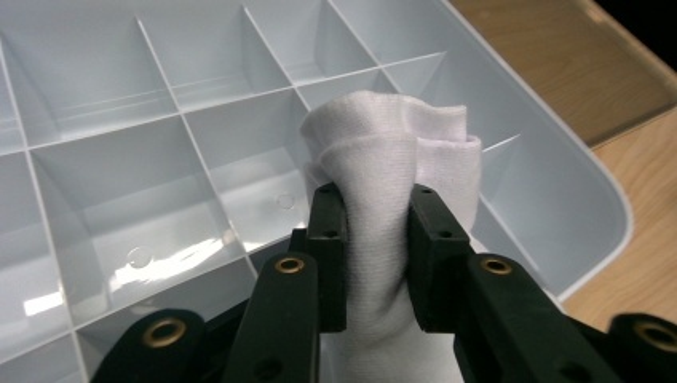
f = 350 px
Q1. How do the white cloth near x=384, y=160 and point x=130, y=254 compare, which is closer to the camera?
A1. white cloth near x=384, y=160

Q2. How do point x=396, y=55 and point x=371, y=213 compare, which is closer to the camera?
A2. point x=371, y=213

Q3. How do point x=312, y=69 and point x=398, y=310 compare, which is closer to the camera?
A3. point x=398, y=310

Q4. How do point x=181, y=244 and point x=388, y=302 compare, which is closer to the camera?
A4. point x=388, y=302

Q5. I want to know how far point x=312, y=69 is from the white cloth near x=384, y=160. In centimetres, please. Number only.
A5. 26.4

